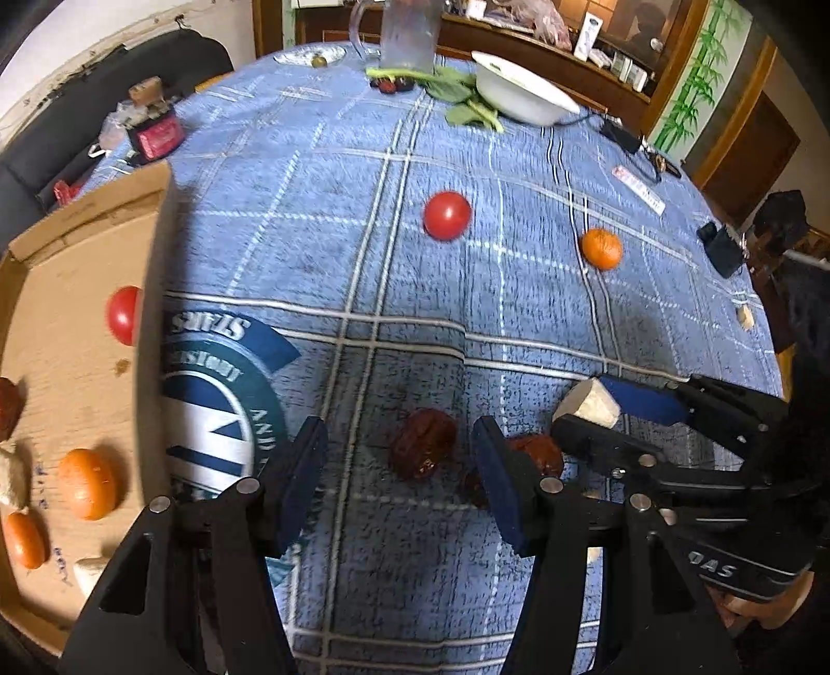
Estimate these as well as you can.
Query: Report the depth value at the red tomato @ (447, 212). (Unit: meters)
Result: ~0.175 m
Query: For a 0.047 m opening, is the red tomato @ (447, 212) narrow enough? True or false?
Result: true
